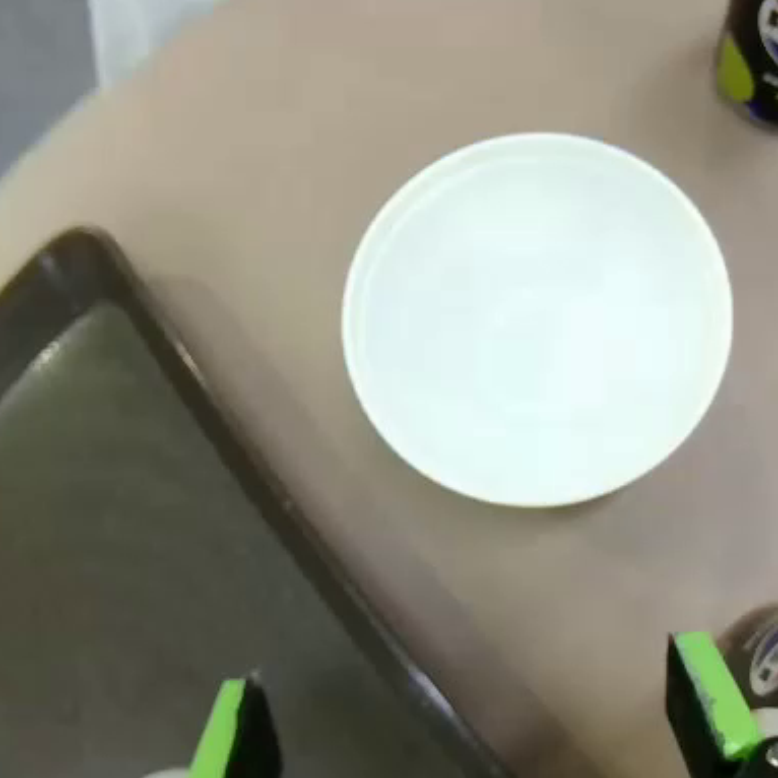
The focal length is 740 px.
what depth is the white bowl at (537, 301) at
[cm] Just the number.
21.0
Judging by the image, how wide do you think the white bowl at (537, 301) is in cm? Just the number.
11.0
